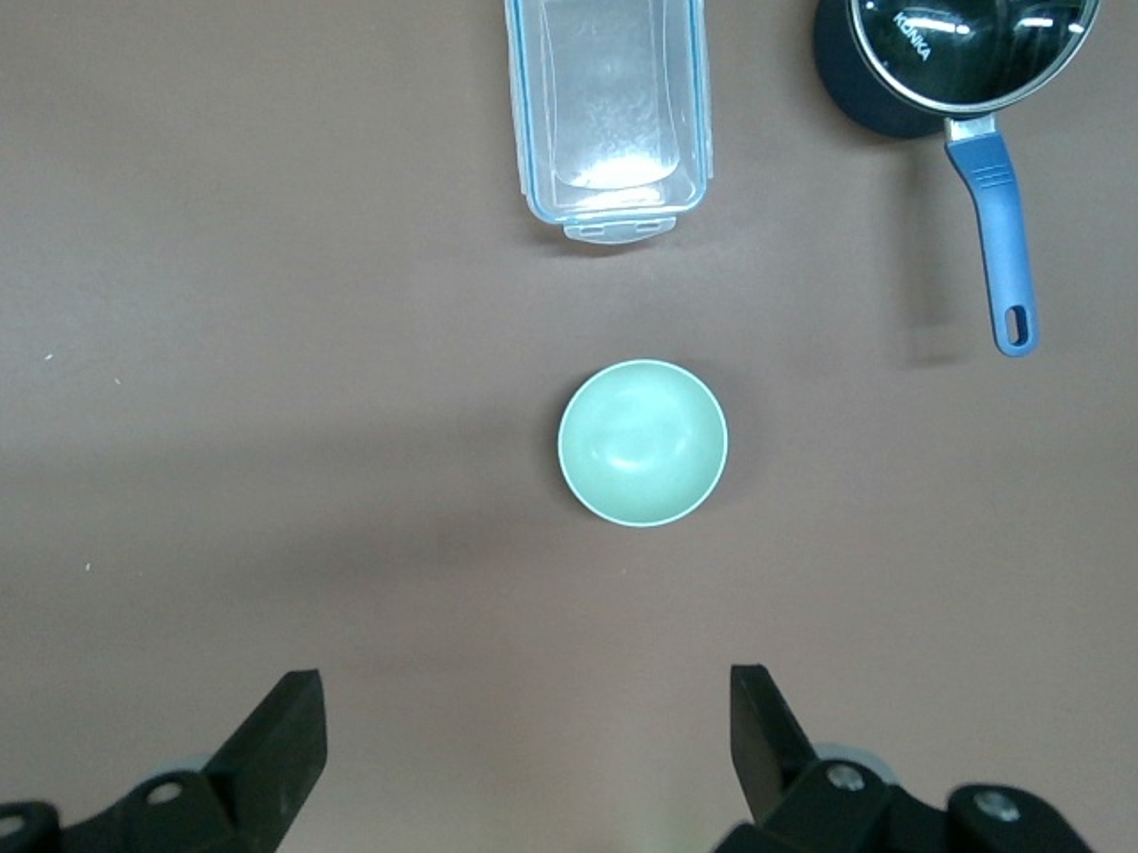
Camera distance of the green bowl seen at (642, 439)? Roughly is fine. -> 594 mm
Width of the green bowl seen at (642, 439) greater than 300 mm? Yes or no? -> no
